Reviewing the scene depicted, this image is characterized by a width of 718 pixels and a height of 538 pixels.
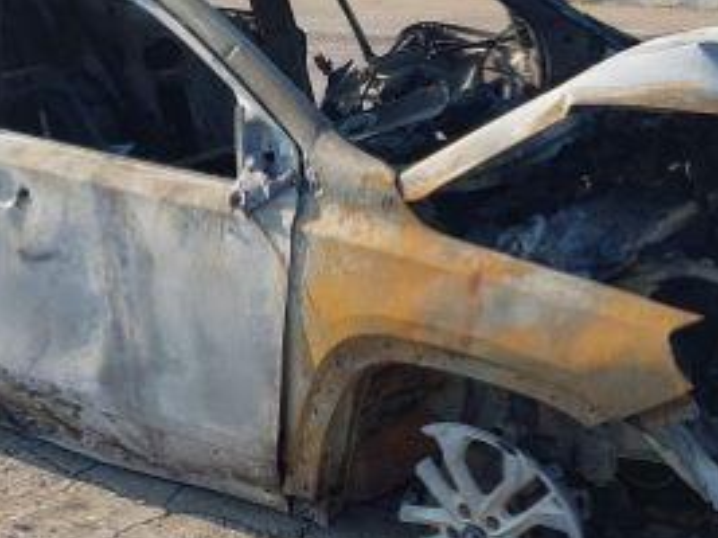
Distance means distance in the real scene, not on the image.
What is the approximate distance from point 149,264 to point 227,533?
86 centimetres

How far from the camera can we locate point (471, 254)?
316 cm

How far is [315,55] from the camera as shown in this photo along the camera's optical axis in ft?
17.5

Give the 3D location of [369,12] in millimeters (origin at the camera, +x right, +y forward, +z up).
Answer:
(97, 12397, 2409)

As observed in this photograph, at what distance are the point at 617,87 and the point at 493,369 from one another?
0.72 metres

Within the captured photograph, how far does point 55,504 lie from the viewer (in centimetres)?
402

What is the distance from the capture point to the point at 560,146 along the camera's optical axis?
3313 millimetres

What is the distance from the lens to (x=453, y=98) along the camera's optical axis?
4.45 meters

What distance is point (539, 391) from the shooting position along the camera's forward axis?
3.12 metres

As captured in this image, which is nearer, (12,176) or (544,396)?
(544,396)

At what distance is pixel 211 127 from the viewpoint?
197 inches

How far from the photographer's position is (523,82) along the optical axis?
4.89 metres

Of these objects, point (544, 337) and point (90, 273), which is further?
point (90, 273)

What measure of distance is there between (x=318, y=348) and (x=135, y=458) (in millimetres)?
839

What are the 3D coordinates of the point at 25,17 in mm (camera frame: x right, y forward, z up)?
(-1241, 4857, 935)

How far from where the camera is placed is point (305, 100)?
3.47 metres

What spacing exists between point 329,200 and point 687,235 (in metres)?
0.96

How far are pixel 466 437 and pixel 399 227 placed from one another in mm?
576

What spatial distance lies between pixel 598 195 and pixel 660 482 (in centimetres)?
80

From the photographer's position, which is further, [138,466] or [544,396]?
[138,466]

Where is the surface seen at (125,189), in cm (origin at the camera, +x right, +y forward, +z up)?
(-65, 362, 22)
